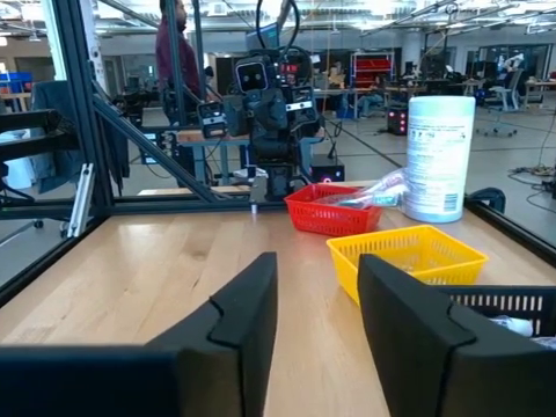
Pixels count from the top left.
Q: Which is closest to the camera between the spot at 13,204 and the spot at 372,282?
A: spot at 372,282
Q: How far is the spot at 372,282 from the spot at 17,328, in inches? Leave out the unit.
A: 18
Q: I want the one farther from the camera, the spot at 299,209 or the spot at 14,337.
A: spot at 299,209
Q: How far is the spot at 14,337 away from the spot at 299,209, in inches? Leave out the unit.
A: 16
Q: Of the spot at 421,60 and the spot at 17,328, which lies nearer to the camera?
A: spot at 17,328
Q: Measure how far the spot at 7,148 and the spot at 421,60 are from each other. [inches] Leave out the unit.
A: 187
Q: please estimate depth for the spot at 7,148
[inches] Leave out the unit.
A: 29
